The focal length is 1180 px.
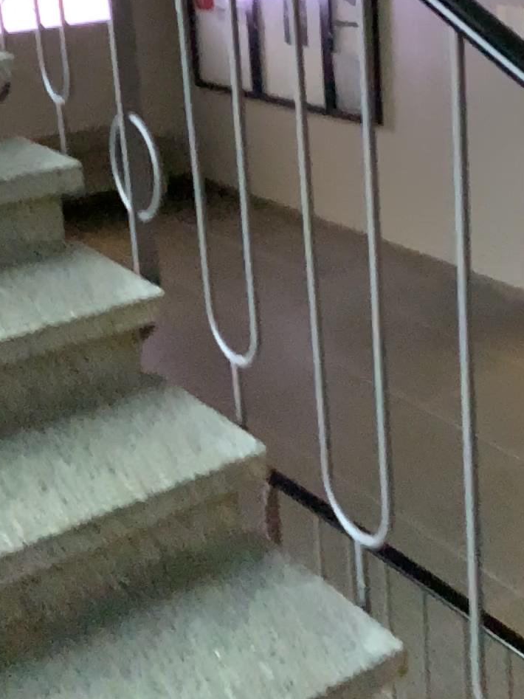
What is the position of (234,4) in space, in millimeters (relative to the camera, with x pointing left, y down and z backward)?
(37, -456, -1518)

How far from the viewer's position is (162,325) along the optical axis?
2005 millimetres

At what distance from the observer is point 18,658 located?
1593 millimetres

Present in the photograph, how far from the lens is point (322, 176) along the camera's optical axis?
4.85 ft

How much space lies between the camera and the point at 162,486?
165cm

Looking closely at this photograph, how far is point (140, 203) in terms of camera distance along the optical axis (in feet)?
6.33

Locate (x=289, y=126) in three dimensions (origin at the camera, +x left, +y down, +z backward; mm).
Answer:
(-36, -287, -1496)

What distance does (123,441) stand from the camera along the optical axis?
5.88 ft

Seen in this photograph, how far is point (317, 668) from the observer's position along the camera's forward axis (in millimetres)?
1544

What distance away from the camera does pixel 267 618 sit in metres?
1.63

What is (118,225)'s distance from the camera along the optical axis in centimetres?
214
